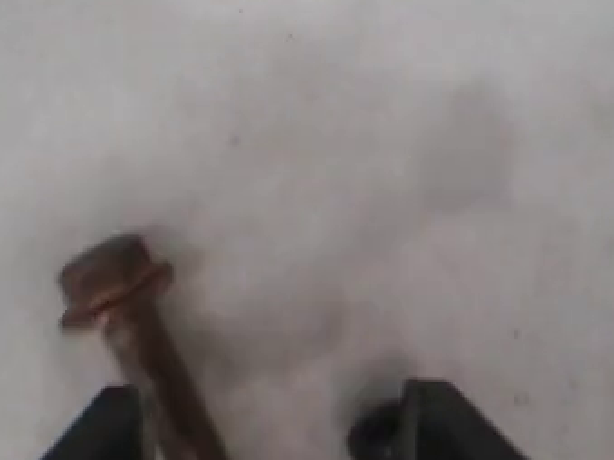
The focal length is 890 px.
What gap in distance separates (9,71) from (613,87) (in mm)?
131

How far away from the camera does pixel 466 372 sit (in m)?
0.19

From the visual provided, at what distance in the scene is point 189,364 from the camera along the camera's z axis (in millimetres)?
171

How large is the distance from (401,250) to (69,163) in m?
0.07

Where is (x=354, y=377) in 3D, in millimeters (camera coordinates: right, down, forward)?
(9, 30, 183)

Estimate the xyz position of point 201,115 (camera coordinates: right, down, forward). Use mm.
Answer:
(-21, -23, 175)

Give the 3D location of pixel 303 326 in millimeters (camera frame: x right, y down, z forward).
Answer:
(-1, 19, 180)

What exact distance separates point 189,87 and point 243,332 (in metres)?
0.05

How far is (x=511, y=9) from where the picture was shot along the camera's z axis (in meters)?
0.20

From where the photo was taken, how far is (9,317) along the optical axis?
16.2 cm

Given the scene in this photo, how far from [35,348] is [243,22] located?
0.246 feet

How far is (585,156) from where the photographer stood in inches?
7.95

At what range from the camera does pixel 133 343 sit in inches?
5.95

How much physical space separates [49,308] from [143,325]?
0.075 feet

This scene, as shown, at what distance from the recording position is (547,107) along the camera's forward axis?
199mm

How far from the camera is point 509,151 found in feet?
0.64

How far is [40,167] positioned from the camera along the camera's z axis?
0.16 meters

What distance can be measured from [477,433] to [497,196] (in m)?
0.10
